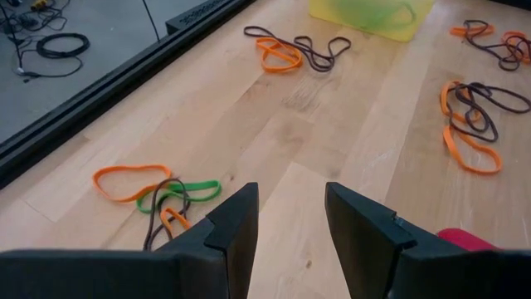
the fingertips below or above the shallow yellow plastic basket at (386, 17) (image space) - below
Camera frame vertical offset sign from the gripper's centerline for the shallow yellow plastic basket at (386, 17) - up
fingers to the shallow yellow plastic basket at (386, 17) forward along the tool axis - 35 centimetres
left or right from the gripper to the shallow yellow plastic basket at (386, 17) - right
